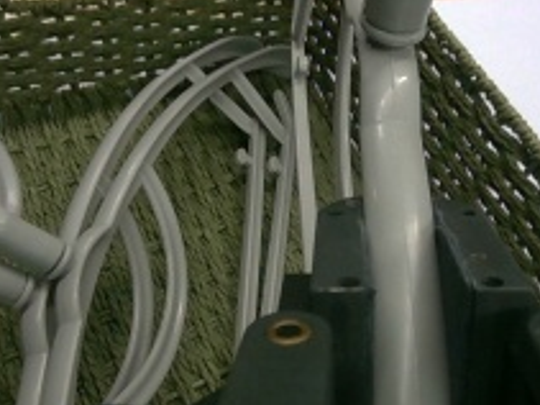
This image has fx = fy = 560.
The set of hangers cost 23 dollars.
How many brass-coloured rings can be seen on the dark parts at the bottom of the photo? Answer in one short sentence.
There is one brass-coloured ring.
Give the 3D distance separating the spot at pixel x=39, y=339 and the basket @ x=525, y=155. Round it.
Around 20 cm.
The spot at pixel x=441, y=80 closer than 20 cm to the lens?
No.
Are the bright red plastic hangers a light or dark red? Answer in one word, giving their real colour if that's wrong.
Grey
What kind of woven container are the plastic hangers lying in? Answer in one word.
Basket
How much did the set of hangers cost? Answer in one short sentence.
The set of hangers cost 23 dollars.
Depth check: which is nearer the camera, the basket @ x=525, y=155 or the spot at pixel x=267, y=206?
The basket @ x=525, y=155.
